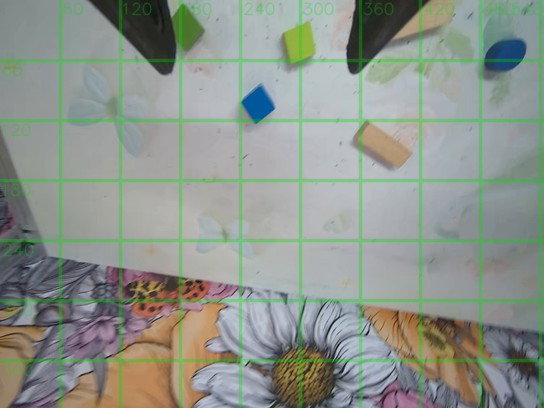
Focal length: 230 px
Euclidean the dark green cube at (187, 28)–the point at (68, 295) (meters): 0.456
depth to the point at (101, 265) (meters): 0.457
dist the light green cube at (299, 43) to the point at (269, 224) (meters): 0.245
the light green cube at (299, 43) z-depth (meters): 0.245
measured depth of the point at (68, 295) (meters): 0.399
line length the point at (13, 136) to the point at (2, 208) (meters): 0.193
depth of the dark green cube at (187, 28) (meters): 0.237
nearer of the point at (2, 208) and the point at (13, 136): point at (13, 136)
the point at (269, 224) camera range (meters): 0.388
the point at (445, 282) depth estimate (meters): 0.457
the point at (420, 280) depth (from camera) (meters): 0.454
